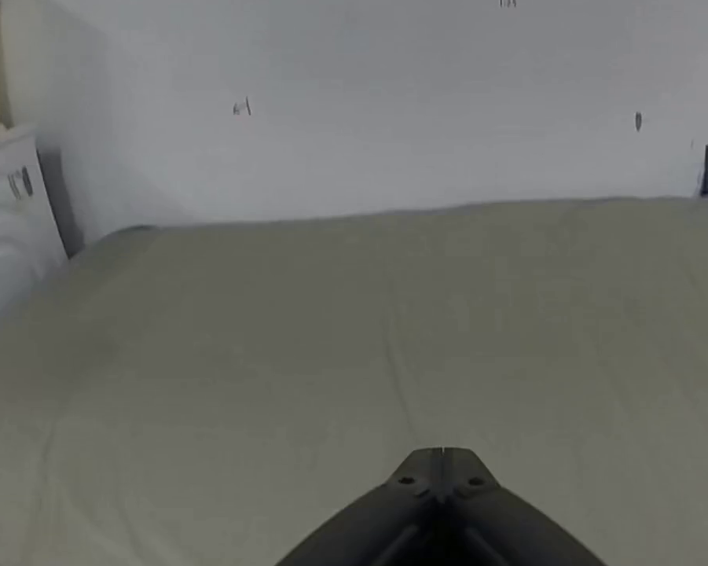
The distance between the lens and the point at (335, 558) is 2.6 in.
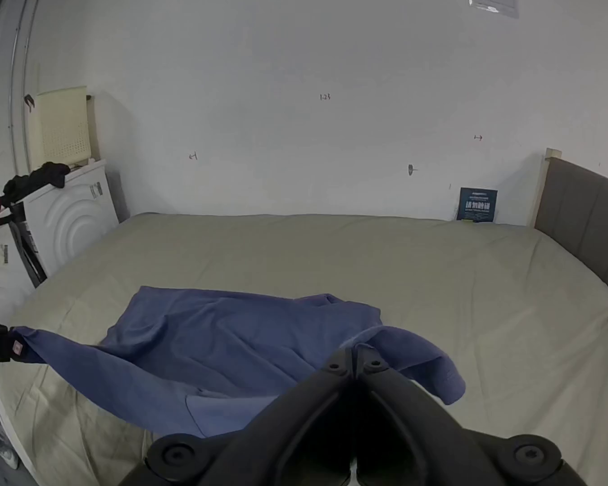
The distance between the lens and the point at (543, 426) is 7.6 in.
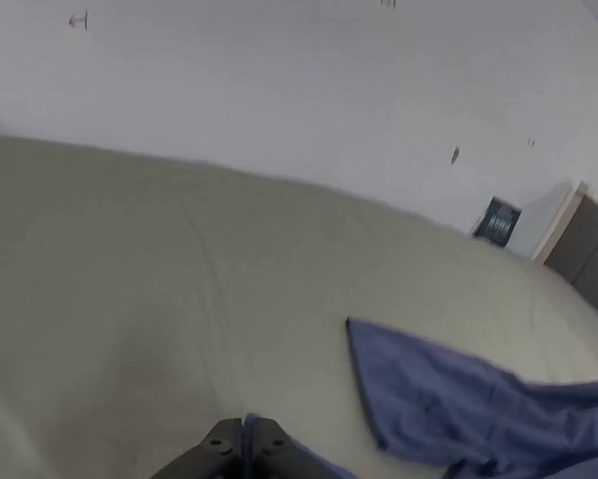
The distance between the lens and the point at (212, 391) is 9.3 in.
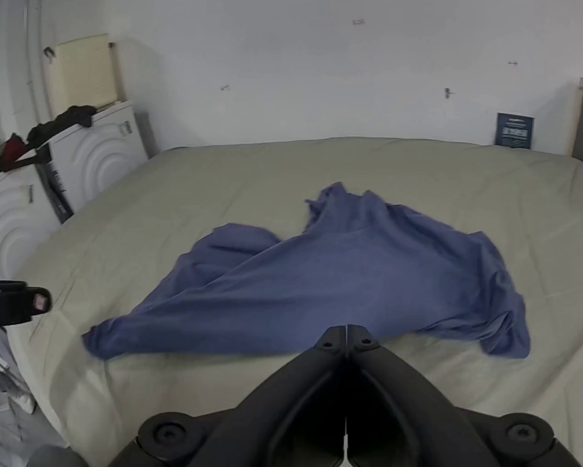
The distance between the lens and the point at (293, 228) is 19.9 in.
